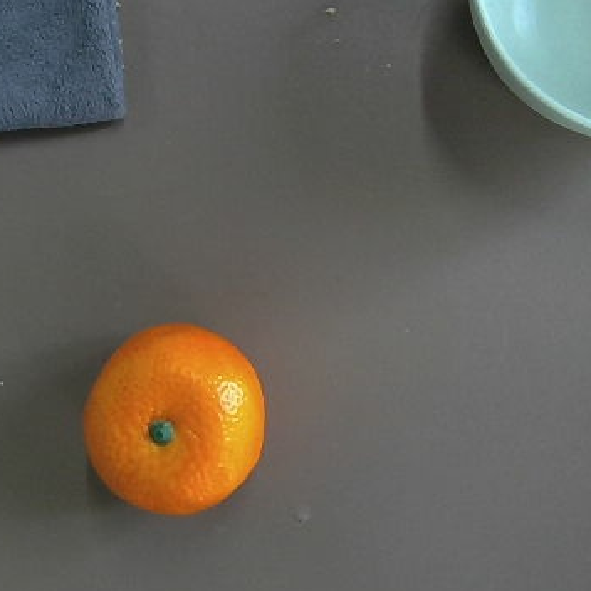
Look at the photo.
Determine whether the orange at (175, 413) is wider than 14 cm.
No
